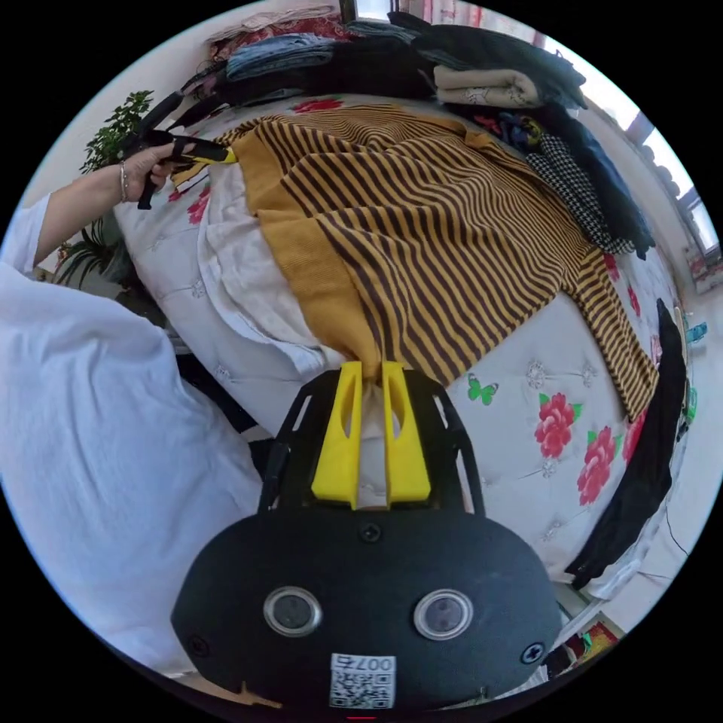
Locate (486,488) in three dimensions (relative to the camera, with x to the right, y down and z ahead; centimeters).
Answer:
(14.7, 14.2, 20.0)

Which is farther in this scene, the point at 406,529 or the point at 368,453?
the point at 368,453

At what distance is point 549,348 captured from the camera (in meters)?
0.22

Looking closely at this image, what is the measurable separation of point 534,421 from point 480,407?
9.2cm

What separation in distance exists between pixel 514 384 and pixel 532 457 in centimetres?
10.3

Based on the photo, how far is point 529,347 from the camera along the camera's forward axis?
0.21 meters

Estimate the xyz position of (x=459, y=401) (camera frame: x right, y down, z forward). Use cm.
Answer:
(10.2, 3.5, 20.6)

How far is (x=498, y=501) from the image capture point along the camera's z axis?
0.20 metres

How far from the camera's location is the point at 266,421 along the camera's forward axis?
193mm

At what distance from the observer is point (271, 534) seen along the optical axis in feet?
0.14

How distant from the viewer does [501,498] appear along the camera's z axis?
198 millimetres

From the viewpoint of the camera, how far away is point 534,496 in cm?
19.7

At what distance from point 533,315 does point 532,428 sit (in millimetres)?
147

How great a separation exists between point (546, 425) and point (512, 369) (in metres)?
0.10

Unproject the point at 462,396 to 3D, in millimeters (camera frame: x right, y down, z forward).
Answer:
(106, 30, 207)

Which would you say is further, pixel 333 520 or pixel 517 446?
pixel 517 446

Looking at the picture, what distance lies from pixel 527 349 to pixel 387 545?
10.76 inches

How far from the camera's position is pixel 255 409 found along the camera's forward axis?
0.630 feet

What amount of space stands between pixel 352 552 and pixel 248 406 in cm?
19.0

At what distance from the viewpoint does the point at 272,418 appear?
0.632ft

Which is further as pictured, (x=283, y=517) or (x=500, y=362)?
(x=500, y=362)
